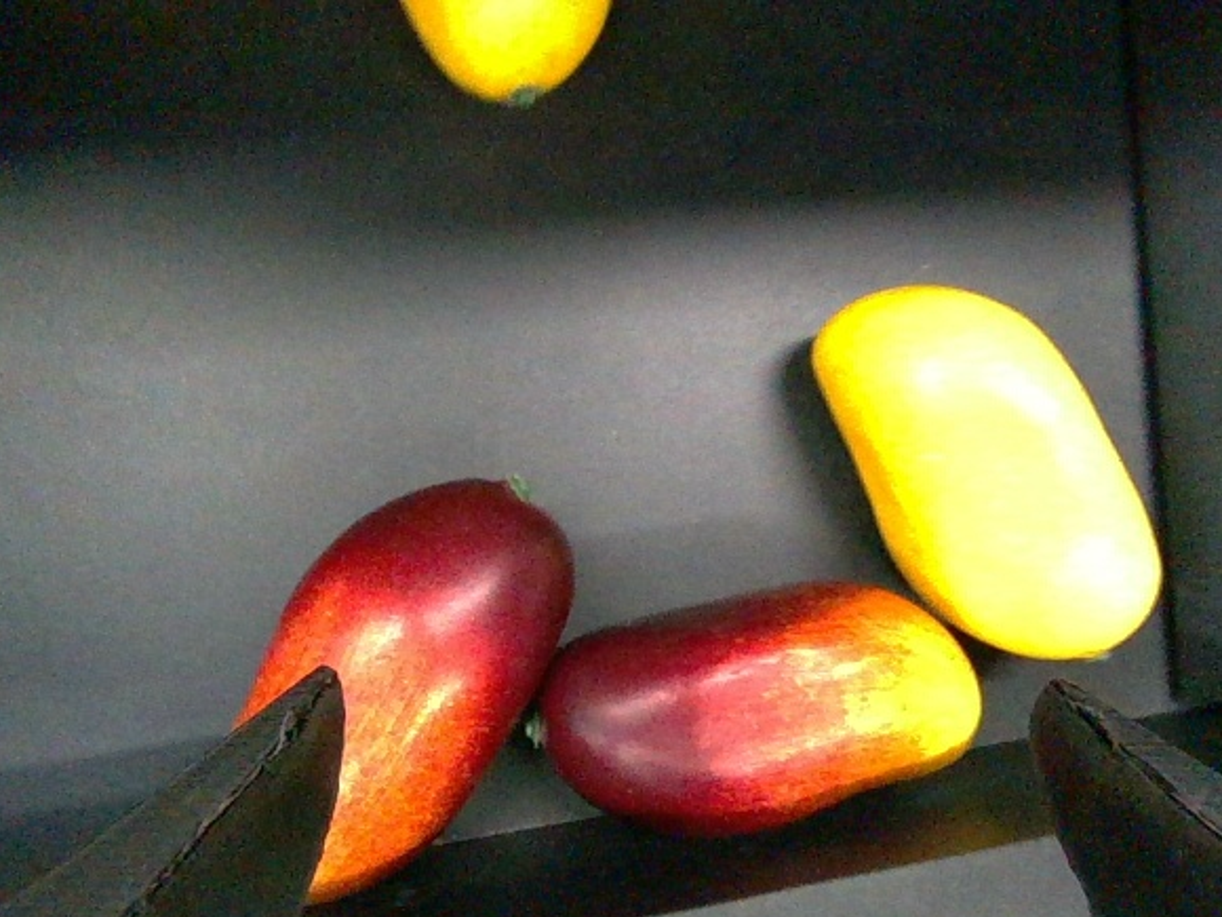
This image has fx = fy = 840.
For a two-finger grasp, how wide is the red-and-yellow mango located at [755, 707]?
approximately 2.3 in
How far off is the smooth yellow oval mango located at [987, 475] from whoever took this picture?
approximately 8.7 in
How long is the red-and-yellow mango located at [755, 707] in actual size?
approximately 4.4 in
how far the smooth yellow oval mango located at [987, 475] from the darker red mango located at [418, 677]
approximately 6.0 in
